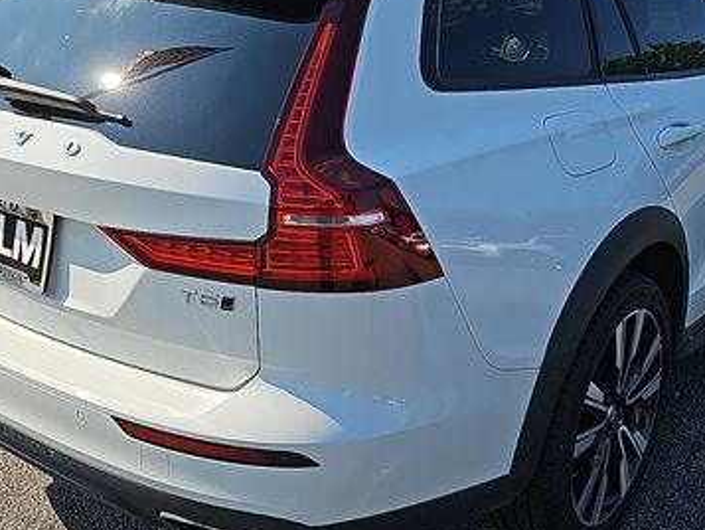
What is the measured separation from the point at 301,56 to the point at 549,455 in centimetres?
117

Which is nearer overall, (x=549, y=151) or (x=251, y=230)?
(x=251, y=230)

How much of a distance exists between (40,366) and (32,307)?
0.15 metres

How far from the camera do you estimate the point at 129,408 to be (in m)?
2.11

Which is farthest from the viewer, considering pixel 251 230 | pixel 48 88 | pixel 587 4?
pixel 587 4

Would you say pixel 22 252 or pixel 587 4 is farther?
pixel 587 4

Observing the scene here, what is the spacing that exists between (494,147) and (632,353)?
36.8 inches

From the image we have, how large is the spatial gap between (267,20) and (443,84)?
410mm

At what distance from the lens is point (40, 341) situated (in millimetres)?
2345

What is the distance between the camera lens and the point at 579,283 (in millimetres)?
2374

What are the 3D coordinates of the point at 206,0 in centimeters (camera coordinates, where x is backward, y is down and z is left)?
(-221, -59, 33)

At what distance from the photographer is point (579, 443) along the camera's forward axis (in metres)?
2.63

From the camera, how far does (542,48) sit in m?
2.54

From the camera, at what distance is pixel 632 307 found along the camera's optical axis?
2663mm

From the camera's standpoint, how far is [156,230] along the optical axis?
2011 mm

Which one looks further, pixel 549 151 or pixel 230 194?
pixel 549 151

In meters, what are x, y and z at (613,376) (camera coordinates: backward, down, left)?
(-2.73, 0.31, -0.73)

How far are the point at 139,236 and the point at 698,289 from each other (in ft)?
6.42

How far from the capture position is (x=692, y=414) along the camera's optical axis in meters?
3.52

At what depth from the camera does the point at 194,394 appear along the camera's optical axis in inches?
81.8

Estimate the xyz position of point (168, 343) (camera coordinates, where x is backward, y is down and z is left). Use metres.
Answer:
(-2.09, 0.16, 0.38)

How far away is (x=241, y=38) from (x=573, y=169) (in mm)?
865

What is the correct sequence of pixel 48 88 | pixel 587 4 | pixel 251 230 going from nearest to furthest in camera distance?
pixel 251 230, pixel 48 88, pixel 587 4
